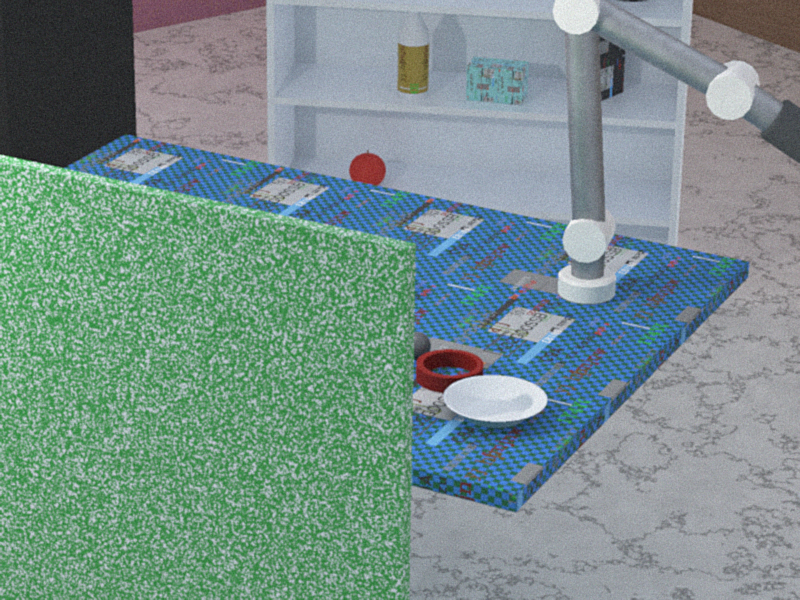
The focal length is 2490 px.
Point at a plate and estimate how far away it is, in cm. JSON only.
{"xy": [495, 400], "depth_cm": 343.3}
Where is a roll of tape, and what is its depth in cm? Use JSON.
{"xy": [446, 361], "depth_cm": 353.3}
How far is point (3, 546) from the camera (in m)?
3.176
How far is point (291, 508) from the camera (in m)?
2.932
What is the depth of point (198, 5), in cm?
713.9
